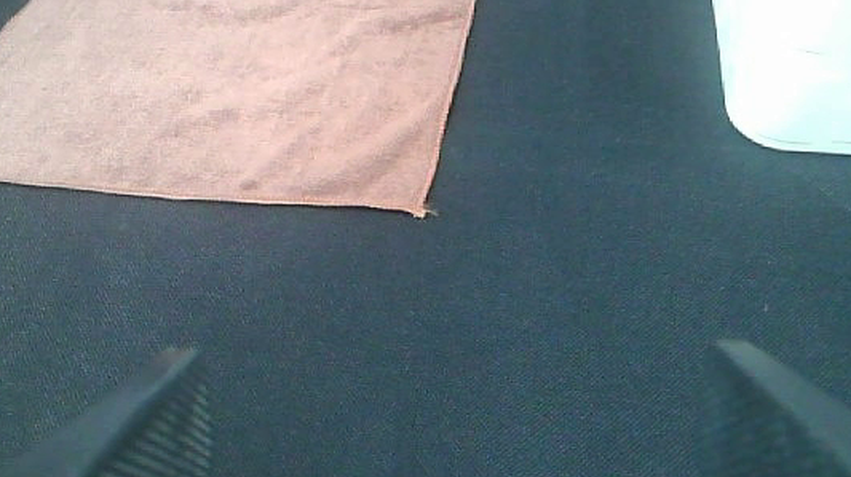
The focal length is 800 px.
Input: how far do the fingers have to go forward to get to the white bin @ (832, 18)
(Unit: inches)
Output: 11.3
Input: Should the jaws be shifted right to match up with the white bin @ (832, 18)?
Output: yes
